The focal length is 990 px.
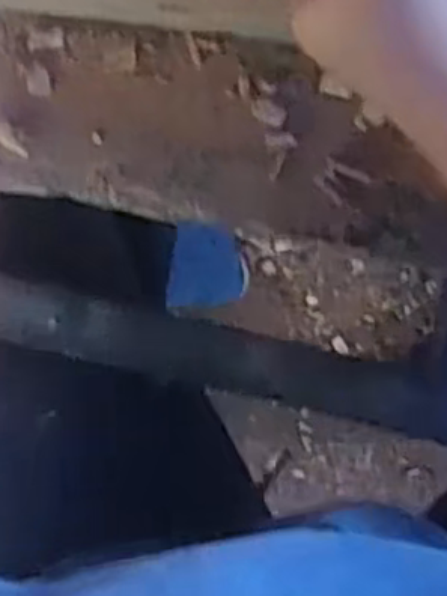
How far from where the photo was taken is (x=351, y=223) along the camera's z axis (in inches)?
19.23

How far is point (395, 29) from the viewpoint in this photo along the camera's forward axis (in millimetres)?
346

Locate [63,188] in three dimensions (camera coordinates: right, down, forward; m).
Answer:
(-0.082, -0.057, 0.511)

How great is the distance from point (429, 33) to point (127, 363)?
245mm

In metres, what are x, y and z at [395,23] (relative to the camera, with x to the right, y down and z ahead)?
(0.061, -0.098, 0.345)

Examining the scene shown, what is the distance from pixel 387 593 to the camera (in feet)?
0.82

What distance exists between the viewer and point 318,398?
1.681 feet

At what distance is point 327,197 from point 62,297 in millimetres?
147

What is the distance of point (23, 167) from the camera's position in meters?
0.51

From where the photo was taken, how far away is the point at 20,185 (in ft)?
1.67

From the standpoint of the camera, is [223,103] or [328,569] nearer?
[328,569]

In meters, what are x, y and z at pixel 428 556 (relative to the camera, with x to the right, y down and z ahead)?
(0.058, 0.073, 0.286)

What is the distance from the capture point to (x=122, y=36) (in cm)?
51.1

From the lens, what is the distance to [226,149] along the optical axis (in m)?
0.50

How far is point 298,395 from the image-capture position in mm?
514

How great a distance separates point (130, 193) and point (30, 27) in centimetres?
10.6

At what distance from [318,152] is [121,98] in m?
0.11

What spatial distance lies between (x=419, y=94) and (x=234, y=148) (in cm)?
16.7

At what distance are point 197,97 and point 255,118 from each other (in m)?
0.03
